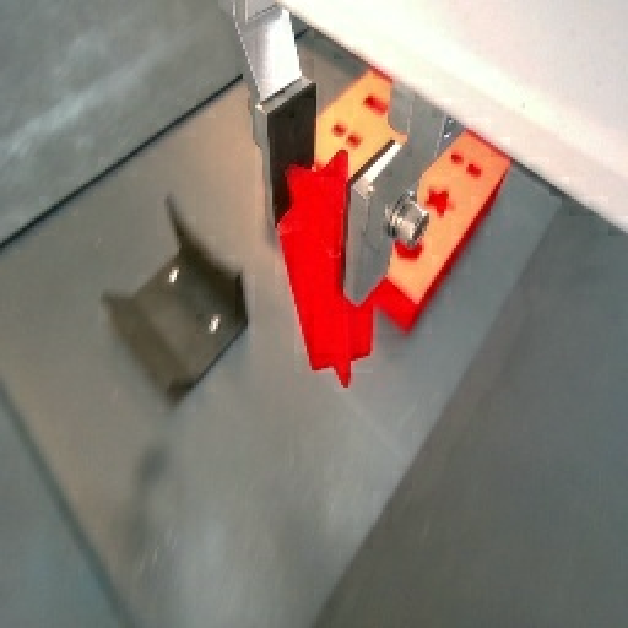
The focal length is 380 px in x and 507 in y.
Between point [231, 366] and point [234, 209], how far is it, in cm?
17.9cm

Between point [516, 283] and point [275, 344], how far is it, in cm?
30.5cm

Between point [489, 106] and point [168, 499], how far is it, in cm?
37.5cm

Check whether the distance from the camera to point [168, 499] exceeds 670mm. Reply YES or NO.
NO

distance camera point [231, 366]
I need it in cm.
42.2cm

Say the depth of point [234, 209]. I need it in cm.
51.9cm

